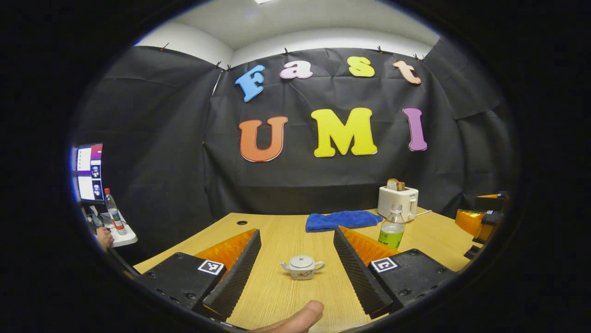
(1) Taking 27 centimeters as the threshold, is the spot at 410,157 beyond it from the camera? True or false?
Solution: true
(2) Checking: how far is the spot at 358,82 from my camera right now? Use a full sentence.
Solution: The photo places the spot at 358,82 at a depth of 72.4 centimeters.
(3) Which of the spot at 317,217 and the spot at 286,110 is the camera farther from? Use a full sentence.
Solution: Checking the spot at 317,217 against the spot at 286,110, the farther from the camera turns out to be the spot at 286,110.
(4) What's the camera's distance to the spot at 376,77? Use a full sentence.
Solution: Measured from the camera, the spot at 376,77 is 69.9 centimeters away.
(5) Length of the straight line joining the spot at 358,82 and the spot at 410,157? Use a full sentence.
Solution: The real-world distance between the spot at 358,82 and the spot at 410,157 is approximately 61.3 centimeters.
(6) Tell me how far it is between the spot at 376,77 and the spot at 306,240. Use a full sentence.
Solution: The spot at 376,77 and the spot at 306,240 sit about 114.7 centimeters from each other.
